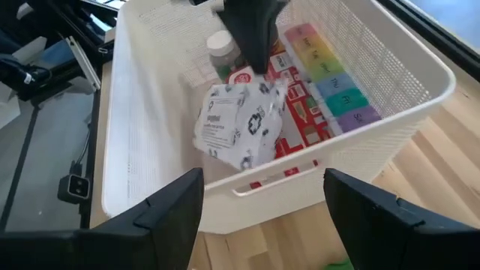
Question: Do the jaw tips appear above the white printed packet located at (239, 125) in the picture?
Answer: No.

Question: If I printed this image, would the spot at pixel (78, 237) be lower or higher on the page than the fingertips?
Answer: In the image, the spot at pixel (78, 237) appears lower than the fingertips.

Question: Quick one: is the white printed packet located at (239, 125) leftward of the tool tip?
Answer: Yes

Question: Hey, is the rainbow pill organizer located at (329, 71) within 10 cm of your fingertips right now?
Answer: No

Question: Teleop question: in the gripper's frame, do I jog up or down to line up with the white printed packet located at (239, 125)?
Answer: Shift down.

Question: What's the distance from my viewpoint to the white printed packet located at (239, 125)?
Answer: Looks like 33.2 cm.

